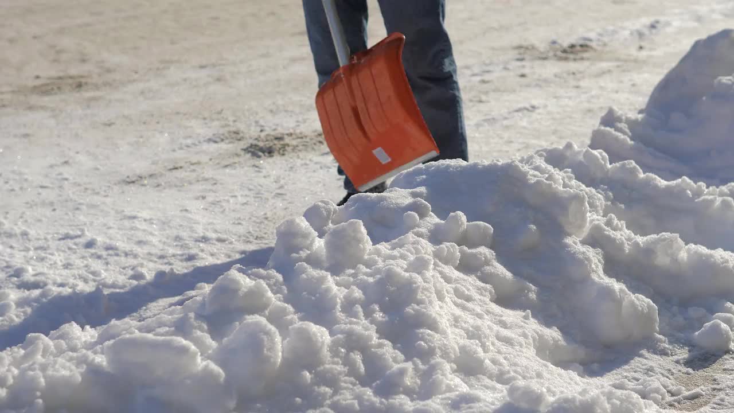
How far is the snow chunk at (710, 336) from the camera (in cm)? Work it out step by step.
Opposite edges: (692, 336), (733, 336)
Real size ≈ 12.2 cm
Size in pixels = 733 − 692 = 41 px
Focal length ≈ 2220 px
Depth = focal length × real size ÷ size in pixels = 2220 × 12.2 ÷ 41 = 660.6 cm
